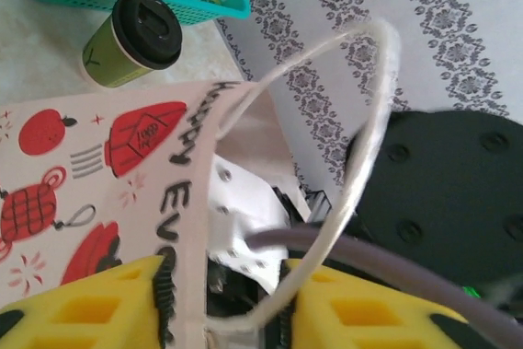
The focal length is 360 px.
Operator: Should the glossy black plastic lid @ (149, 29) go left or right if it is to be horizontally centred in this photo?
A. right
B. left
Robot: A
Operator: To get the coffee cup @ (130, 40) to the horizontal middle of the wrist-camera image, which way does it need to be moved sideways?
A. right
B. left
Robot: A
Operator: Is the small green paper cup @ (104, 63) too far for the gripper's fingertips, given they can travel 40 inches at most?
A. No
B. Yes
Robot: A
